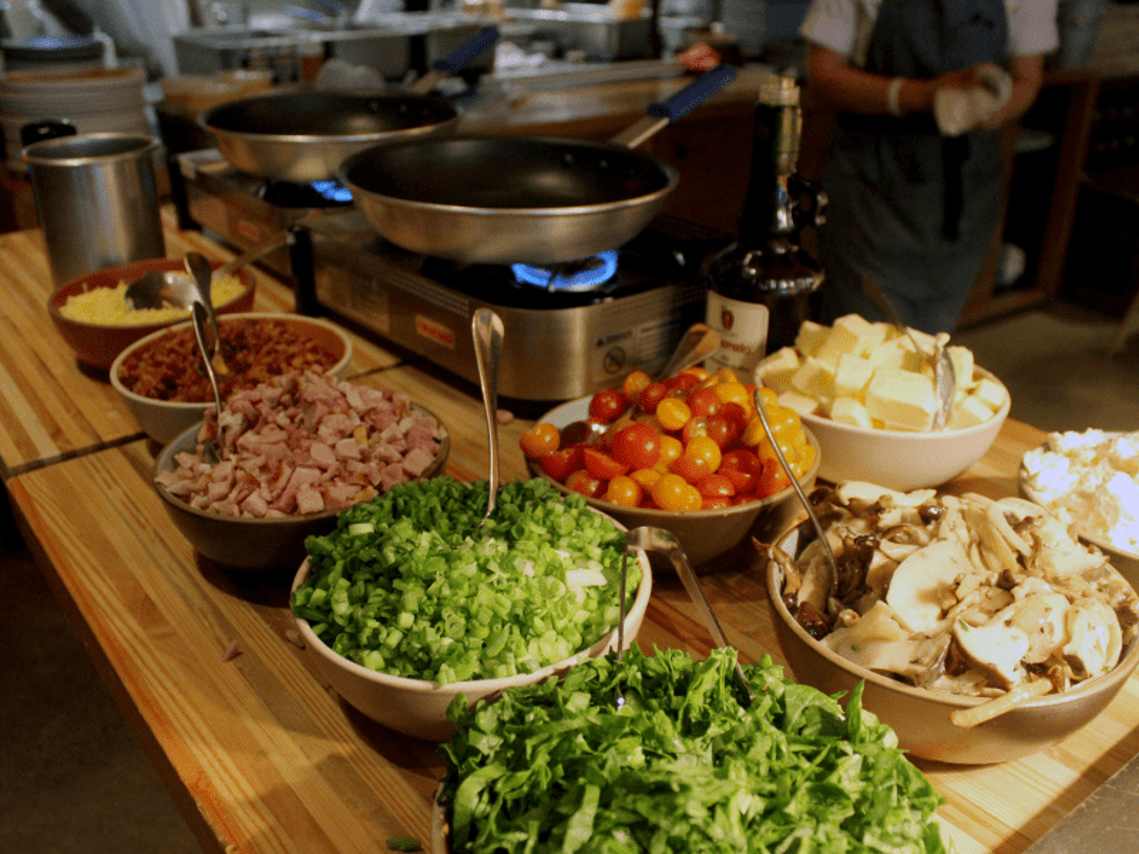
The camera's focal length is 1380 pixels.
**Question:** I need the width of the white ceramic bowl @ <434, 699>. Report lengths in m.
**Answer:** 0.158 m

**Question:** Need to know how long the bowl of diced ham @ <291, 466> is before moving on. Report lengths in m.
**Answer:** 0.182 m

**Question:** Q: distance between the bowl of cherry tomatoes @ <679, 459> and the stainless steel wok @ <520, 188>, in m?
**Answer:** 0.425 m

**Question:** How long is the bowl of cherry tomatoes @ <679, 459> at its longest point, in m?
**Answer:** 0.187 m

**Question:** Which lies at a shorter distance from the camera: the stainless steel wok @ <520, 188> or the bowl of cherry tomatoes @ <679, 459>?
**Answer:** The bowl of cherry tomatoes

